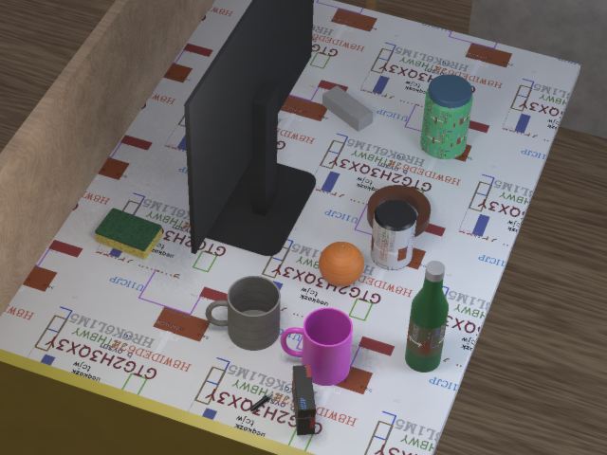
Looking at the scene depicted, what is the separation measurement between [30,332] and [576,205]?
1.669 metres

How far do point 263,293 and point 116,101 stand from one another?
50.5 cm

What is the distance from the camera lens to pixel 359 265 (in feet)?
8.170

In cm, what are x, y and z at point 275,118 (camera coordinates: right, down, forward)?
(-4.8, -18.9, 249.9)

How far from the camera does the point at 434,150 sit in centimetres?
272.8

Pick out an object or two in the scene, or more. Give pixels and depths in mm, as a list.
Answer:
- sponge (128, 233): 2560 mm
- box (303, 400): 2276 mm

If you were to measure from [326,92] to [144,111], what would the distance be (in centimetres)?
35.6

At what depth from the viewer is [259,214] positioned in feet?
8.612

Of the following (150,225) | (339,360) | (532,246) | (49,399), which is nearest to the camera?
(49,399)

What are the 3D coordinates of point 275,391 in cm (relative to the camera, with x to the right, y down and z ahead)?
(-4.6, 27.0, 237.1)

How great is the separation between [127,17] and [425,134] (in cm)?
59.4

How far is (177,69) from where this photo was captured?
2.902m

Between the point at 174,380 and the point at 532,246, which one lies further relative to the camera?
the point at 532,246

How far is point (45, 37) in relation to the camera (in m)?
4.019

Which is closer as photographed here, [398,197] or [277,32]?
[277,32]

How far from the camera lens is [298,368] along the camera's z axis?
91.26 inches

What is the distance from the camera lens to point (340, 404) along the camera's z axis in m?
2.358

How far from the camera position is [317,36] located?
2982 mm
